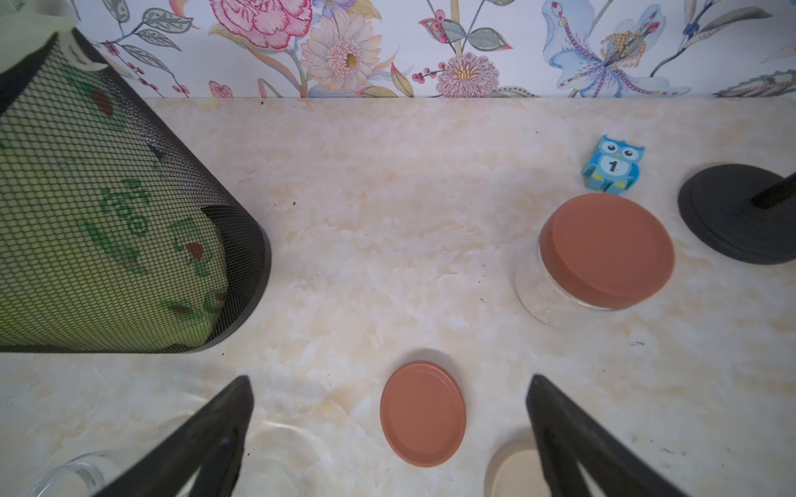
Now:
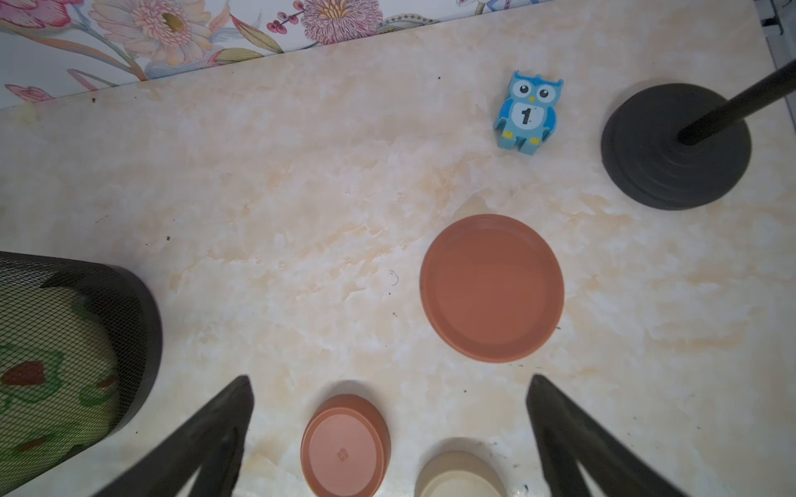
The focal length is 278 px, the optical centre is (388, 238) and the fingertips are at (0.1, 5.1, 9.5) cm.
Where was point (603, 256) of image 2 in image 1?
[684, 289]
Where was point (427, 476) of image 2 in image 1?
[499, 459]
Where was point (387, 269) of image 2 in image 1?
[479, 262]
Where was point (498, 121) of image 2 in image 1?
[588, 167]
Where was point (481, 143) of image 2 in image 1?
[570, 182]
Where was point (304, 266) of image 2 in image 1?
[405, 245]
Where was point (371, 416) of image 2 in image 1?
[453, 382]
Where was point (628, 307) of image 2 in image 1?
[712, 339]
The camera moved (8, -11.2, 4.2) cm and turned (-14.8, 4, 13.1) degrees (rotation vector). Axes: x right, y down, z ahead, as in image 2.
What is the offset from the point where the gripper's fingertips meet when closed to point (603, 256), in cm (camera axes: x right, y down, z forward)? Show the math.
Match in image 1: (684, 289)
Lens distortion: small
Corrected for the turn = (684, 289) rotated by (14.8, -4, -13.1) degrees = (646, 153)
Parallax in y = 153 - 256 = -103 px
Pixels from centre = 153 - 238 = -85 px
Depth = (focal length * move down - pixels from centre * move ahead) / parallax = (278 * (-11.2) - (-85) * 4.2) / (-103) = (-3113.6 - (-357)) / (-103) = -2756.6 / (-103) = 26.8 cm
Right of the camera = (x - centre x) * depth / focal length = (603 - 388) * 26.8 / 278 = 20.7 cm
Down from the camera = (y - centre y) * depth / focal length = (256 - 238) * 26.8 / 278 = 1.7 cm
From the fingertips = (right, down, depth) - fingertips = (20.7, 1.7, 26.8) - (0.1, 5.1, 9.5) = (20.6, -3.4, 17.3) cm
Between the fingers? no
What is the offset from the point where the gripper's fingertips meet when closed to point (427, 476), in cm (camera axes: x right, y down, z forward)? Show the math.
Match in image 1: (499, 459)
Lens distortion: small
Corrected for the turn = (499, 459) rotated by (14.8, -4, -13.1) degrees = (496, 334)
Parallax in y = 334 - 476 = -142 px
Pixels from centre = 334 - 238 = 96 px
Depth = (focal length * move down - pixels from centre * move ahead) / parallax = (278 * (-11.2) - 96 * 4.2) / (-142) = (-3113.6 - 403.2) / (-142) = -3516.8 / (-142) = 24.8 cm
Right of the camera ~ 3.5 cm
Down from the camera ~ 19.8 cm
From the fingertips = (right, down, depth) - fingertips = (3.5, 19.8, 24.8) - (0.1, 5.1, 9.5) = (3.4, 14.7, 15.3) cm
Between the fingers? no
